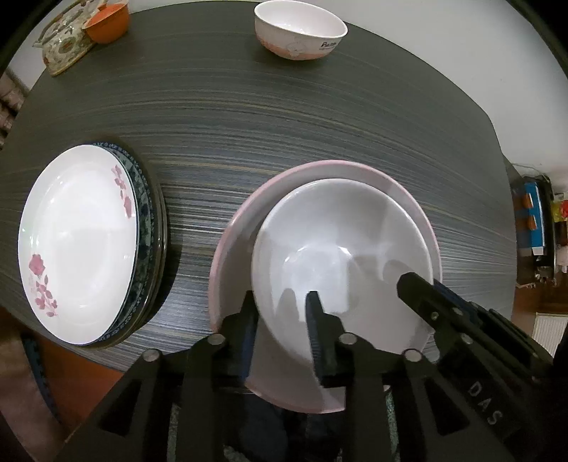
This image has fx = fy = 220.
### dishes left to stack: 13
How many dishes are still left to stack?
13 dishes

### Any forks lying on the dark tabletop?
No, there are no forks on the tabletop.

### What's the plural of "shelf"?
The plural of "shelf" is "shelves".

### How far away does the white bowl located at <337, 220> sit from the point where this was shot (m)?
0.142 meters

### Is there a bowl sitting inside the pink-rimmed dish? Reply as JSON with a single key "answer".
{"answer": "yes"}

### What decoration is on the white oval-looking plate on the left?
It has pink flowers printed near its edge.

